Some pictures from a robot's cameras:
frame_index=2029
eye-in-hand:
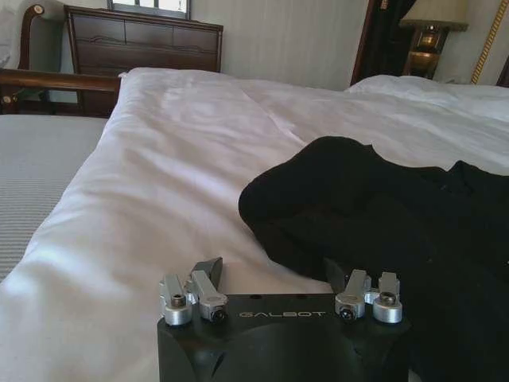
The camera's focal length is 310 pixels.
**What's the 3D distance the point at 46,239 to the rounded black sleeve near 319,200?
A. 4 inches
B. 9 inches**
B.

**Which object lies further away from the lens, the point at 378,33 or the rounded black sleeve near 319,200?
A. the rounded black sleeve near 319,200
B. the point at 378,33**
B.

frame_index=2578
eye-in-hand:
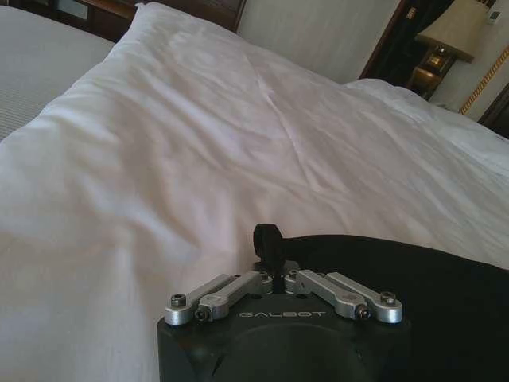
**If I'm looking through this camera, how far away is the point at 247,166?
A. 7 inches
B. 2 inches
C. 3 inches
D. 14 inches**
D.

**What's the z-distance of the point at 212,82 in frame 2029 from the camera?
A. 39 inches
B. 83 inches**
A.

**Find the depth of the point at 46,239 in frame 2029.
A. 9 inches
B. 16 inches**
A.

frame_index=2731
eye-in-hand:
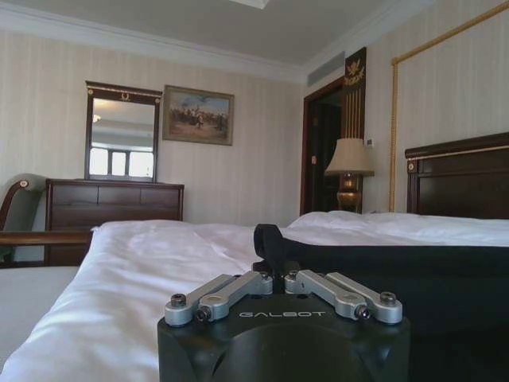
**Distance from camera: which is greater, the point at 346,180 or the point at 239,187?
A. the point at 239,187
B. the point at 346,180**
A.

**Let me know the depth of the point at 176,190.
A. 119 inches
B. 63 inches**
A.

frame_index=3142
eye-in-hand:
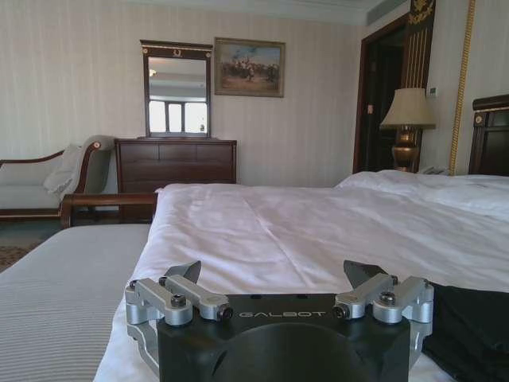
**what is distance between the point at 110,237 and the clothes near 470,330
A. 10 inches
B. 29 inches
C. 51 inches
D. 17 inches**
C.

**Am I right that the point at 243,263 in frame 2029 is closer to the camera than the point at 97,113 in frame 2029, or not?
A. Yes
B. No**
A.

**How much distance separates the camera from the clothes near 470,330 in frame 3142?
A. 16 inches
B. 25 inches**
A.

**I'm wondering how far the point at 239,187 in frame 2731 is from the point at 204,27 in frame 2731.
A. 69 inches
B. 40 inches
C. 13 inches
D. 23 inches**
A.

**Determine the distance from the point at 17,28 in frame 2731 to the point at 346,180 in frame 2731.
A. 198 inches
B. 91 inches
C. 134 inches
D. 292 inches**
C.

